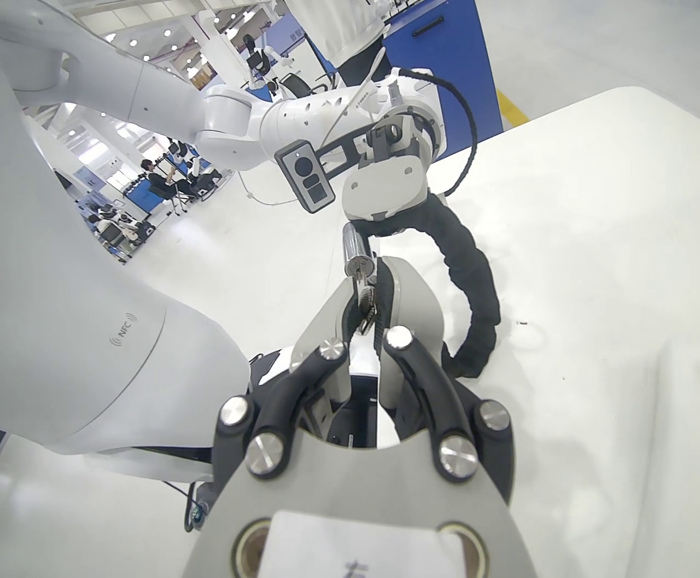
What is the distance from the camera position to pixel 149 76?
0.35 metres

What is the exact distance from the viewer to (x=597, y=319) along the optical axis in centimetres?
29.6

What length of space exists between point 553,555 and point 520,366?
0.16m

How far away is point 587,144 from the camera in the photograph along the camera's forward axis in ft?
1.47

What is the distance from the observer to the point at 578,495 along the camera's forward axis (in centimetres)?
22.8

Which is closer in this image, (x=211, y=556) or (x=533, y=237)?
(x=211, y=556)

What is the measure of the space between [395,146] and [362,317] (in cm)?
15.3

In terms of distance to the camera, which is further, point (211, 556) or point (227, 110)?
point (227, 110)

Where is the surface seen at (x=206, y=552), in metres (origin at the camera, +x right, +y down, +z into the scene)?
(-0.030, 0.052, 0.045)

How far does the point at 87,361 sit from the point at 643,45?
9.125 ft

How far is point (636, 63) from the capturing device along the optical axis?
56.41 inches

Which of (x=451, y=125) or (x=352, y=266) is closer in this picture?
(x=352, y=266)

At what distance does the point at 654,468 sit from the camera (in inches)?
8.41

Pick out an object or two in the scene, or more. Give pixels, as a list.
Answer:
- single black fabric-sleeved cable (474, 275)

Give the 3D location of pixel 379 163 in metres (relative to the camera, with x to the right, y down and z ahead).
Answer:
(0.007, -0.084, 0.193)

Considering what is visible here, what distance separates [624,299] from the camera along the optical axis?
0.965 ft

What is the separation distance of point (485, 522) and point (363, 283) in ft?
0.30

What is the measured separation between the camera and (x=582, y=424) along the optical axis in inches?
10.00
